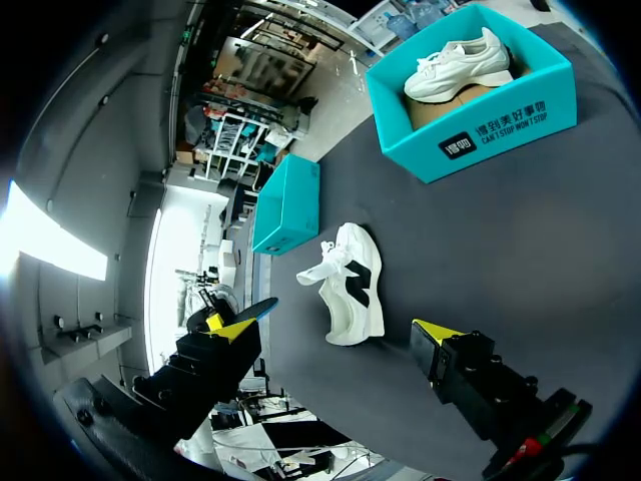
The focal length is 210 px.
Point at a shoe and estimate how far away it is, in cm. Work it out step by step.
Position in the image: (348, 271)
Edge pixels: (326, 241), (371, 335)
Span in the image = sqrt((371 - 326)^2 + (335 - 241)^2) = 104 px
Real span: about 23.9 cm
Depth = focal length * real span / span in the image = 210 * 23.9 / 104 = 48.3 cm
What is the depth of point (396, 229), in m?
0.449
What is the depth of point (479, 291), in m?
0.282
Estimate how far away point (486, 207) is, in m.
0.287
